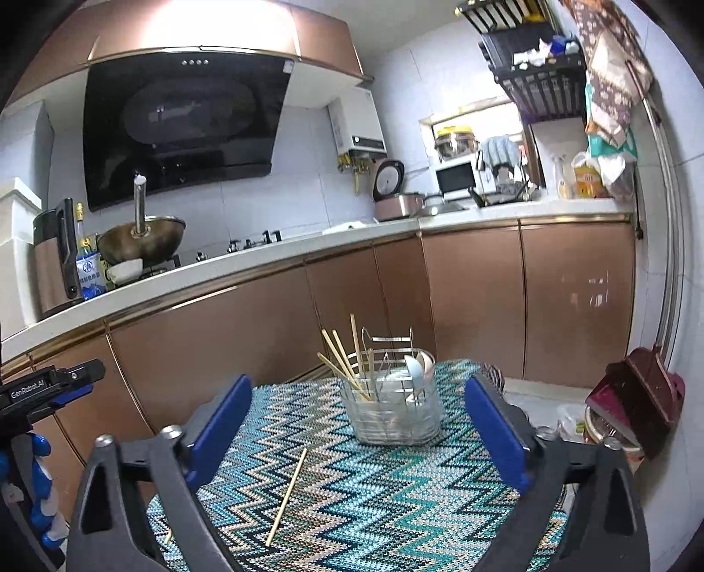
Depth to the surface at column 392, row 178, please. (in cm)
162.7 cm.
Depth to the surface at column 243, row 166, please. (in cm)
107.1 cm.
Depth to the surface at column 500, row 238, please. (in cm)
89.8 cm.
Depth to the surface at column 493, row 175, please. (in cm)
110.7 cm.
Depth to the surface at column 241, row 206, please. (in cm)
115.0 cm.
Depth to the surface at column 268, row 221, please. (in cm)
125.3 cm.
